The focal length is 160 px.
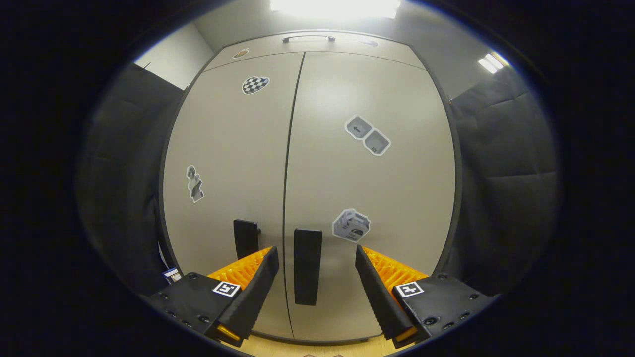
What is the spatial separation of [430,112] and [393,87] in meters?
0.073

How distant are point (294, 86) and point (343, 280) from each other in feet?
1.064

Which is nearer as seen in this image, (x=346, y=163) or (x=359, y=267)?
(x=359, y=267)

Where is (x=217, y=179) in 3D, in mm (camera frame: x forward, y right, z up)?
(190, -142, 5)

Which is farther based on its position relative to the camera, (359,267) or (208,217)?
(208,217)

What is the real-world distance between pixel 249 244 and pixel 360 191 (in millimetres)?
146

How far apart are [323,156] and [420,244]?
19.4 cm

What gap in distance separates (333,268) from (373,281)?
0.110m

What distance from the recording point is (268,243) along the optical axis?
18.5 centimetres

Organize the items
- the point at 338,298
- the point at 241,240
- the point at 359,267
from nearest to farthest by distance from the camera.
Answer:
the point at 359,267 → the point at 241,240 → the point at 338,298

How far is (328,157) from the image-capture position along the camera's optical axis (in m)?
0.186

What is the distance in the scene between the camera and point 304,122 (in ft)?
0.622

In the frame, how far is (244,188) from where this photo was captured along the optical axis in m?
0.189

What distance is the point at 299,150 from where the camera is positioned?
18.8cm

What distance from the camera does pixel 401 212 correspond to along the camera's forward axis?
0.179 m

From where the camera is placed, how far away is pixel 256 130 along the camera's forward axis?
0.629 feet

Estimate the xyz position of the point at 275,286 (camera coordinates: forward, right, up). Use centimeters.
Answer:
(18.3, -6.5, -17.8)

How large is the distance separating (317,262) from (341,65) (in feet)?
1.055

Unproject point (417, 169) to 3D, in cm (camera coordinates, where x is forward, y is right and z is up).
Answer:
(18.0, 13.0, 1.9)

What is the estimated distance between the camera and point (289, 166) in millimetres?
188

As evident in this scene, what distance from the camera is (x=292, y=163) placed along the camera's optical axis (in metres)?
0.188

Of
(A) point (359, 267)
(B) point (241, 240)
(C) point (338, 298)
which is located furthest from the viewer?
(C) point (338, 298)
